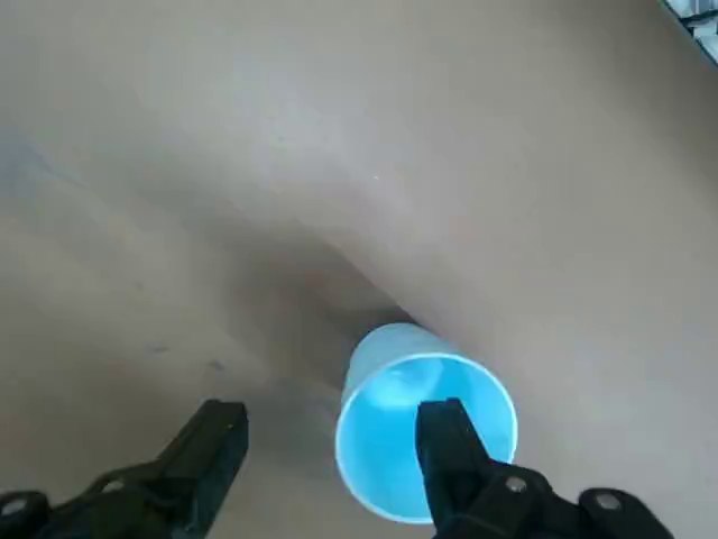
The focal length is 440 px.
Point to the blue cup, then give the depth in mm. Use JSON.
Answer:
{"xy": [381, 445], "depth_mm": 220}

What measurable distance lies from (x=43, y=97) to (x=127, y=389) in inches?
6.35

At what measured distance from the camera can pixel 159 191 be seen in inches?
9.10

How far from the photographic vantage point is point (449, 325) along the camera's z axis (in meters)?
0.255

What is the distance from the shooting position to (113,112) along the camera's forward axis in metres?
0.223

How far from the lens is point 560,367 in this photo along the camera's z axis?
0.868ft

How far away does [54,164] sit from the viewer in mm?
225

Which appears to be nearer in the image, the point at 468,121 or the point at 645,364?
the point at 468,121

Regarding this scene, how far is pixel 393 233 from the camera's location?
24.4 centimetres

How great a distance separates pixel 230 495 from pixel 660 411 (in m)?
0.275

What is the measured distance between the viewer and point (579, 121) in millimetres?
240

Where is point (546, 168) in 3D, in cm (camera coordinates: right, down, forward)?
(10.4, -5.9, 24.3)

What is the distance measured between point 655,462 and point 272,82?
0.331m

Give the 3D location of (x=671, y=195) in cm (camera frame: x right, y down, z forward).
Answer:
(18.0, -4.6, 25.1)

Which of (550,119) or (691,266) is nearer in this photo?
(550,119)

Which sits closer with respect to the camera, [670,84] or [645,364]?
[670,84]

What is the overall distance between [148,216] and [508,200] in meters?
0.199

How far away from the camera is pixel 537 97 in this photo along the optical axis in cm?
23.6
